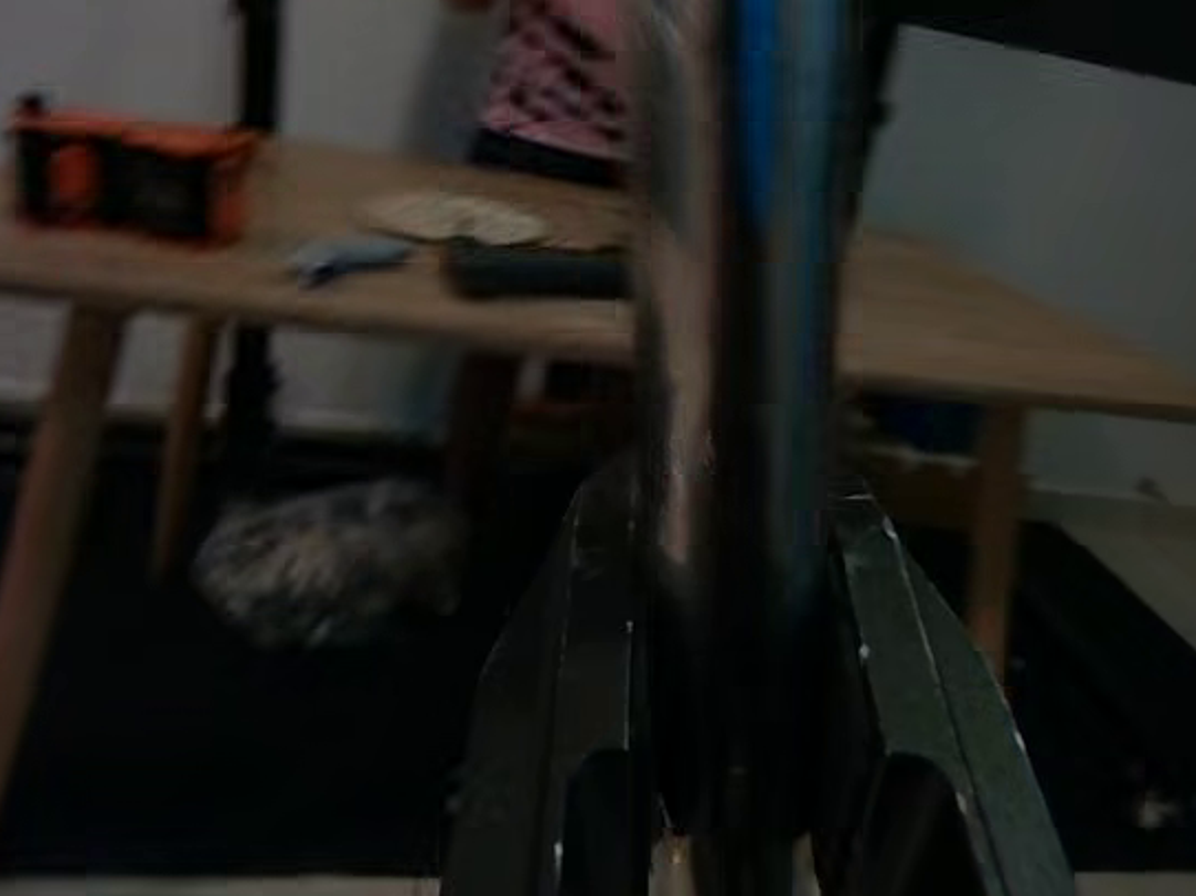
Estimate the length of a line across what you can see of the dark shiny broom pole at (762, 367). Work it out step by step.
Actual span ≈ 1.6 cm
Edge pixels: (643, 370), (832, 366)
Span in pixels = √((832 - 643)² + (370 - 366)²) = 189 px
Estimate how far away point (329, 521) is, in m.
1.187
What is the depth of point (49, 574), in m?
0.680
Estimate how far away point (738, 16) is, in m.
0.067
